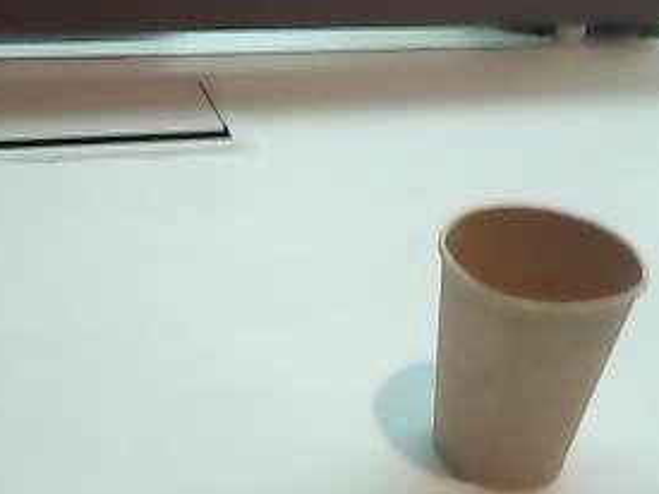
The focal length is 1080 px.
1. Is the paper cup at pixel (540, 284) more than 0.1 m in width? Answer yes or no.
no
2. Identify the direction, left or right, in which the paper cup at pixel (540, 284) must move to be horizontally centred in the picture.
left
